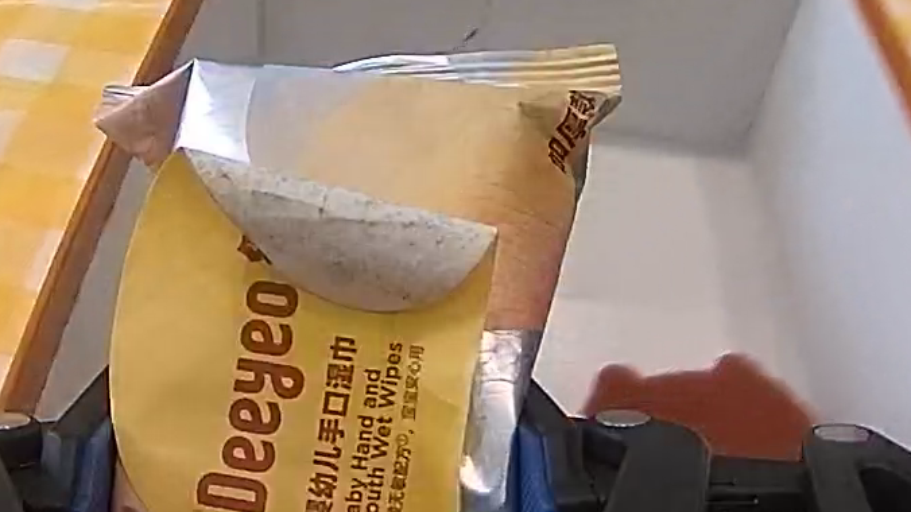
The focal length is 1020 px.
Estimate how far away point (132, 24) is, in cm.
45.6
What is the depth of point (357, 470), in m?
0.113
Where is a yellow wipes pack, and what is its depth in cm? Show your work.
Location: (298, 330)
Endpoints: (110, 363), (464, 437)
Apparent span = √((464 − 110)² + (437 − 363)²) = 362 px
Physical span ≈ 4.3 cm
Depth = focal length × physical span ÷ apparent span = 1020 × 4.3 ÷ 362 = 12.1 cm
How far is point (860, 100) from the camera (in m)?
0.289
